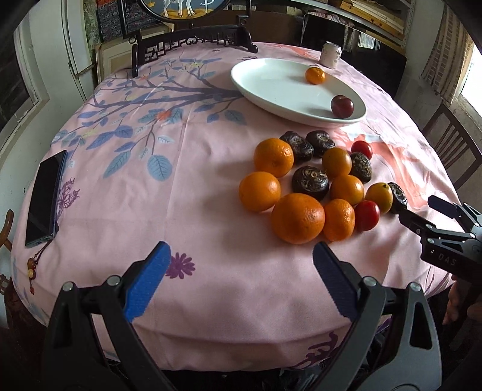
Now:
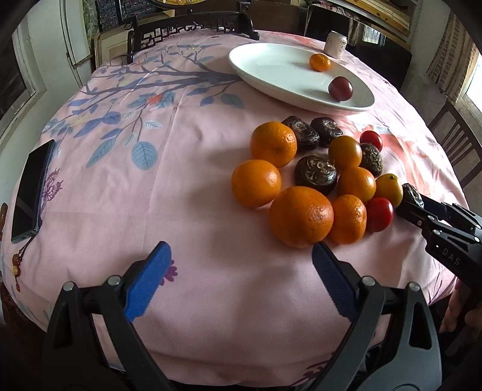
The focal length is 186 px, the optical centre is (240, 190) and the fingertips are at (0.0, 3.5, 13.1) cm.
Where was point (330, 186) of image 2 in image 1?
[322, 192]
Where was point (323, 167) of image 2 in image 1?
[316, 176]
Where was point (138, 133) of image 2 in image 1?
[151, 147]
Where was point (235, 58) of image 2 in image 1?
[236, 76]
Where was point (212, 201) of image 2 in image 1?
[222, 208]
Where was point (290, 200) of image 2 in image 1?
[288, 205]
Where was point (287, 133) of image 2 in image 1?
[285, 148]
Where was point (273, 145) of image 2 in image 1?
[274, 159]
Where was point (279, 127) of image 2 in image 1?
[278, 143]
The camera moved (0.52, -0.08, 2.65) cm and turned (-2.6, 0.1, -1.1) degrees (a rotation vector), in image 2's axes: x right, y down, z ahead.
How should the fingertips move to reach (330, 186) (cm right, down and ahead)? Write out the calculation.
Same point in image 1: (322, 192)
Lens distortion: small
Without the rotation = (322, 192) rotated by (2.6, -0.1, 1.1) degrees = (322, 185)
Disparity in x = 322 - 330 = -8 px, too small to triangulate
Estimated depth ≈ 14.0 cm
Right of the camera ≈ 7.3 cm
Down from the camera ≈ -0.3 cm
From the fingertips = (right, down, depth) - fingertips = (7.3, -0.3, 14.0) - (0.0, 3.5, 13.1) = (7.3, -3.8, 0.9) cm
Between the fingers? no
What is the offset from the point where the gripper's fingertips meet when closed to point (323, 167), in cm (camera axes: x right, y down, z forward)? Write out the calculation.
Same point in image 1: (316, 176)
Lens distortion: small
Without the rotation = (316, 176) rotated by (2.6, -0.1, 1.1) degrees = (316, 169)
Disparity in x = 316 - 323 = -7 px, too small to triangulate
Estimated depth ≈ 14.4 cm
Right of the camera ≈ 6.9 cm
Down from the camera ≈ -2.0 cm
From the fingertips = (right, down, depth) - fingertips = (6.9, -2.0, 14.4) - (0.0, 3.5, 13.1) = (6.9, -5.5, 1.3) cm
Between the fingers? no
